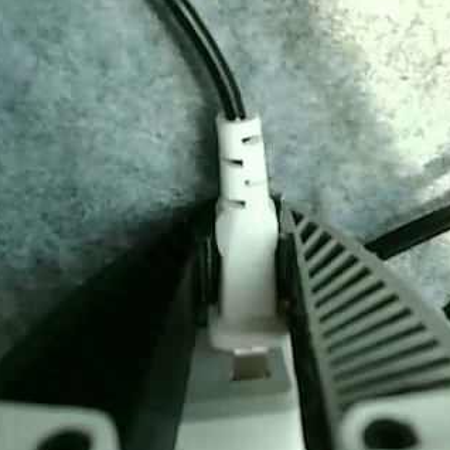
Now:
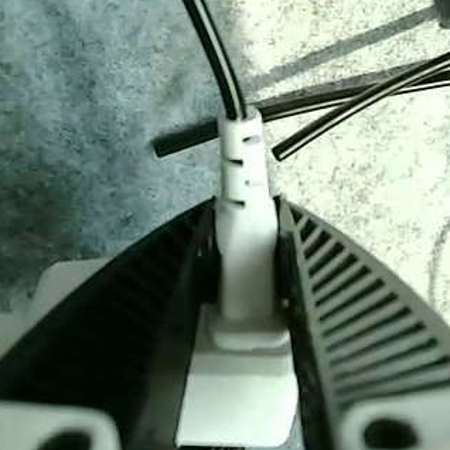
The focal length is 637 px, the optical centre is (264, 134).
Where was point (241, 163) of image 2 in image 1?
moved
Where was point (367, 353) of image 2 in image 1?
on the gripper
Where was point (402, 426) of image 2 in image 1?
on the gripper
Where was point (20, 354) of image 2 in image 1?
on the gripper
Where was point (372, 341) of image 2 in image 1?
on the gripper
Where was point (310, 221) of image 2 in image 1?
on the gripper
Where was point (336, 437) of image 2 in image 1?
on the gripper
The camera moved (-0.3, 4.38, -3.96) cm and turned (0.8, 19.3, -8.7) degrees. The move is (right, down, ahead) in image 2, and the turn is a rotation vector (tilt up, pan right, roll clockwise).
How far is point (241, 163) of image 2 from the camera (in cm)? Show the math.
In image 1: it moved, so can't triangulate
Depth ≈ 11.7 cm
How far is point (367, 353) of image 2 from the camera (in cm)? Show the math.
In image 1: it moves with the camera, so can't triangulate
Depth ≈ 8.6 cm
